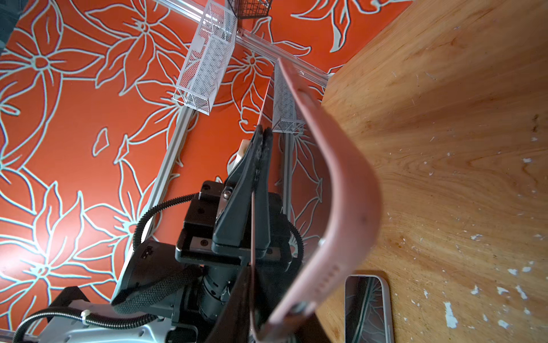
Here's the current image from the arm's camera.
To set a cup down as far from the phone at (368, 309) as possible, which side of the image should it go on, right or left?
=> Left
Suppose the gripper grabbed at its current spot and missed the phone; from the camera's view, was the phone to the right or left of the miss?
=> Right
